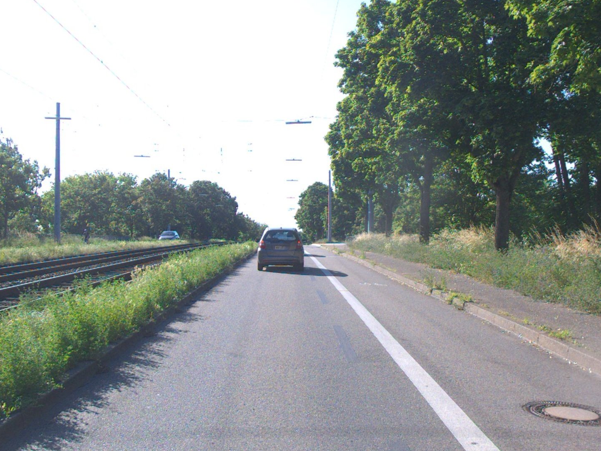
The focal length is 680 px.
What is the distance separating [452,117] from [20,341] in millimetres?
16884

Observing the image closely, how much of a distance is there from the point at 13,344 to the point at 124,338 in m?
2.89

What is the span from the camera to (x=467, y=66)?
67.2ft

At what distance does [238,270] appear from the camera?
23.0m

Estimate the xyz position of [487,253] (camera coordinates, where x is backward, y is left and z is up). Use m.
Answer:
(-21.37, -5.92, -0.84)

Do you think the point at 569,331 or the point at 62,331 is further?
the point at 569,331

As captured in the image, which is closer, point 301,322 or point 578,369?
point 578,369

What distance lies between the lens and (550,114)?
56.9 feet

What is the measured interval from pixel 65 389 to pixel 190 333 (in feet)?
11.8

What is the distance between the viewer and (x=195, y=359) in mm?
7721

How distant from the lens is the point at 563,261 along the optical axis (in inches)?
573

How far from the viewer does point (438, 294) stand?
16.0 metres

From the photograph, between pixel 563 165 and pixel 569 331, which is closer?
pixel 569 331

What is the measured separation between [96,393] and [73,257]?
23491 mm

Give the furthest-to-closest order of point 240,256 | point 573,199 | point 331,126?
point 331,126 → point 240,256 → point 573,199

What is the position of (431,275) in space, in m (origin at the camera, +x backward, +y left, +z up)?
(-19.62, -3.80, -1.38)

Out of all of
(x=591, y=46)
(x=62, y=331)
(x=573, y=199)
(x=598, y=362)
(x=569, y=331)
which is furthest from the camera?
(x=573, y=199)

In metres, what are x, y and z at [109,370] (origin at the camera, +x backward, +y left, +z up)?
(-7.09, 2.00, -1.44)

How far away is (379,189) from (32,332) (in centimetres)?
3861

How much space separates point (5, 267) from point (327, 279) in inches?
405

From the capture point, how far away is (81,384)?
6.39 metres

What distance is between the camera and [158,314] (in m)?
10.5

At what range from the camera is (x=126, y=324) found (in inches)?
351
